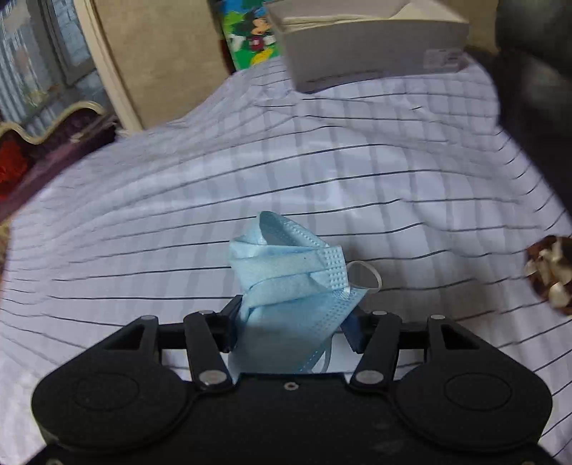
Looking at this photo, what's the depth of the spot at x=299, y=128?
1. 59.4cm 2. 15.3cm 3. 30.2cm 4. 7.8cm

3. 30.2cm

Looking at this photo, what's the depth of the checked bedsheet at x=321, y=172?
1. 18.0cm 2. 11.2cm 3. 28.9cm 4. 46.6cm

3. 28.9cm

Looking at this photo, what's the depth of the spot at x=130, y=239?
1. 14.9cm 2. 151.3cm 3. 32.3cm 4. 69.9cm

3. 32.3cm

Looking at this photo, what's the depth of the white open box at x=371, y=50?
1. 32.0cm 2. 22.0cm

1. 32.0cm

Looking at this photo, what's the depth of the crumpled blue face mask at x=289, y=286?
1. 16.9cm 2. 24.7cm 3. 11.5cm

3. 11.5cm

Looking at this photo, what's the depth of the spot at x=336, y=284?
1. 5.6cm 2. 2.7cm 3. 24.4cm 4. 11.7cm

4. 11.7cm

